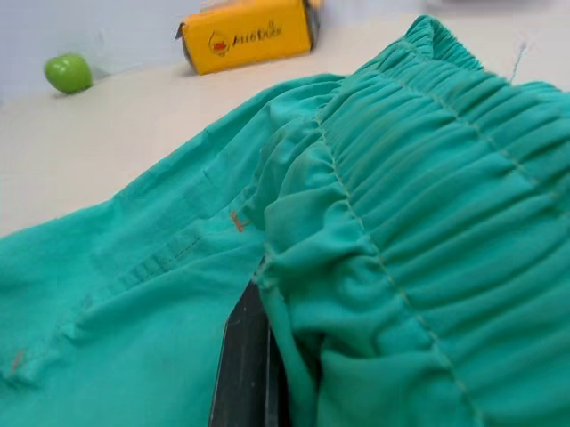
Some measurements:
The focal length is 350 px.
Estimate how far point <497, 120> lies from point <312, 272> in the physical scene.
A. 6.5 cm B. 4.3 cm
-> B
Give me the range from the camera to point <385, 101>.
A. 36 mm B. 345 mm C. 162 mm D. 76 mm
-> D
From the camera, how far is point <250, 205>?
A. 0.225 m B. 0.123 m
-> B
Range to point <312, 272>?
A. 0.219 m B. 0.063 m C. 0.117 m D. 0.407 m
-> B
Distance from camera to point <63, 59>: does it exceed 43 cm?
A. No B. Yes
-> B
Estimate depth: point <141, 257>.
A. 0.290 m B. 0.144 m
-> B
